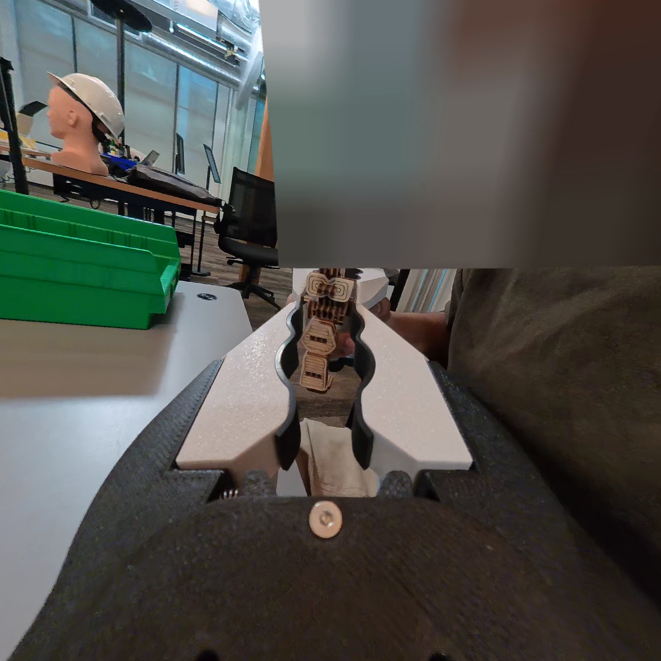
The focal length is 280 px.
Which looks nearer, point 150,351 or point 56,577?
point 56,577

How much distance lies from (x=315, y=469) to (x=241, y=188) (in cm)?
249.5

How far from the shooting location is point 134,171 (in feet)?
4.129

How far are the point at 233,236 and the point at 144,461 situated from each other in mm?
2573

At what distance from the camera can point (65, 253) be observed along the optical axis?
0.278m

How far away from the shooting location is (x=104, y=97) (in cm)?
119.1

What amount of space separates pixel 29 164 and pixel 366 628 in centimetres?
174.6

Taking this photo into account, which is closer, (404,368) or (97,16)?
(404,368)

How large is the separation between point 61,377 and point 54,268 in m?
0.120

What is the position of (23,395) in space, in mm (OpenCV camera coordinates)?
(-238, 51, 215)

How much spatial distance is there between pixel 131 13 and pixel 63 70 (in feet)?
14.253

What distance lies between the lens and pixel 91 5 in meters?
3.976

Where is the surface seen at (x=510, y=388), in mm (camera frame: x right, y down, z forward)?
(137, 44, 212)

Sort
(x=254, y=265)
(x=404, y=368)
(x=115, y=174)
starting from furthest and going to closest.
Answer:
(x=254, y=265) > (x=115, y=174) > (x=404, y=368)

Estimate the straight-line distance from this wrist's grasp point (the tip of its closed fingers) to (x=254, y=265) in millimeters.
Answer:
2255

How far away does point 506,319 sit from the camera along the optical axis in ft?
0.738

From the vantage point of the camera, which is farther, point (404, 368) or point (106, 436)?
point (106, 436)

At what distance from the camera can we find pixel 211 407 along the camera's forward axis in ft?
0.250

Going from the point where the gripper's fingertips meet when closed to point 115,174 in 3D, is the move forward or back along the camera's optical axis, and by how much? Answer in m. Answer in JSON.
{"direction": "forward", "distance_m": 1.121}

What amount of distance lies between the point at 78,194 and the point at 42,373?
161.1 cm

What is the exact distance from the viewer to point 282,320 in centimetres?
11.4

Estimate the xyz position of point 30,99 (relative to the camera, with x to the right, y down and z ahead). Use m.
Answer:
(-4.952, -3.815, 4.577)

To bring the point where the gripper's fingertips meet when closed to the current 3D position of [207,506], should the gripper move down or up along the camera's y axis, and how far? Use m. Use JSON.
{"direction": "down", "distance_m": 0.047}

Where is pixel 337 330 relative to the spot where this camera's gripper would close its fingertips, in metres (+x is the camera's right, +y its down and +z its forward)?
(0.004, 0.014, 0.002)

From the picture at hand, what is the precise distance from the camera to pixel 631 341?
15.1 centimetres

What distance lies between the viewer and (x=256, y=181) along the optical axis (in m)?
2.322

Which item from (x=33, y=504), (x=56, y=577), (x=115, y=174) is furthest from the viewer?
(x=115, y=174)
